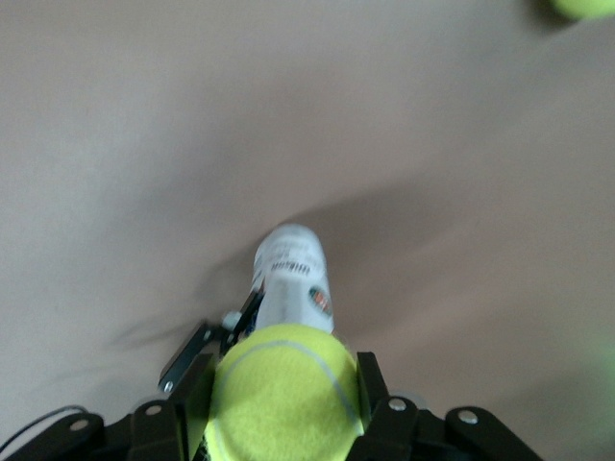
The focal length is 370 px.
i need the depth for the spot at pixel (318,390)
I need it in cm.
About 12.5cm.
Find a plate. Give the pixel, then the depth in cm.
I'd need a view that shows the plate, and this one doesn't.
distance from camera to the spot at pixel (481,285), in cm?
About 44.9cm.
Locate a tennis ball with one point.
(283,394)
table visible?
Yes.
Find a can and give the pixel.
(293,279)
